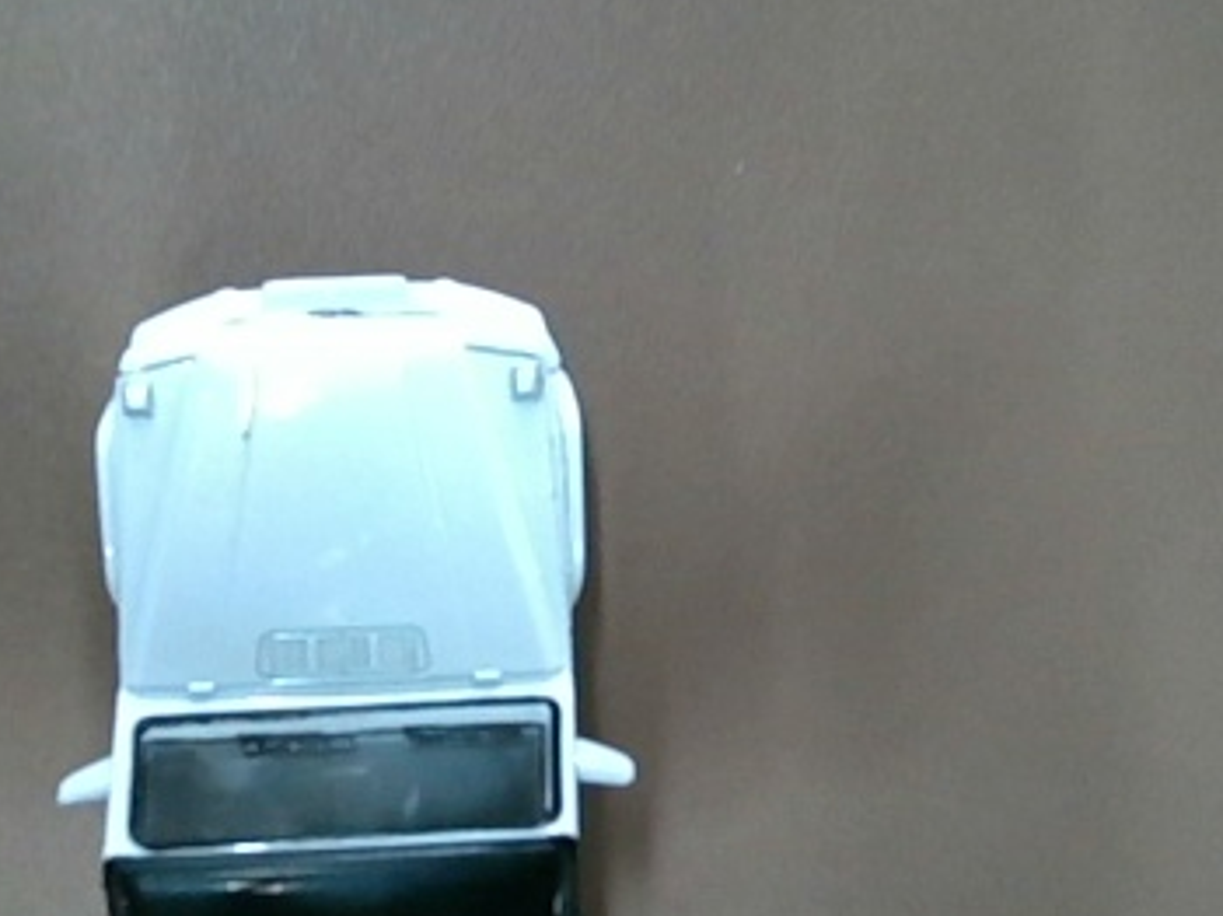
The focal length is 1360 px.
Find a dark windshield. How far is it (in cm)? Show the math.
Position in the image: (396, 767)
Opposite edges: (135, 786), (550, 762)
Span in the image = √((550 − 135)² + (786 − 762)²) = 416 px
Physical span ≈ 3.9 cm
Depth = focal length × physical span ÷ span in the image = 1360 × 3.9 ÷ 416 = 12.8 cm
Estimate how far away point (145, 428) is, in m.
0.135
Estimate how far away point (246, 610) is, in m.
0.132
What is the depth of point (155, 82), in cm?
15.7
